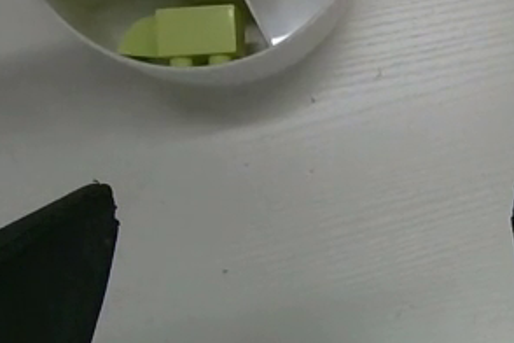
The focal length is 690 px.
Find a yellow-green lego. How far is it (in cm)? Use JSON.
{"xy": [196, 35], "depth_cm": 27.4}
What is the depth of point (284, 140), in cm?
36.4
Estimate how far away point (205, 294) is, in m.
0.356
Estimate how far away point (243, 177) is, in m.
0.361
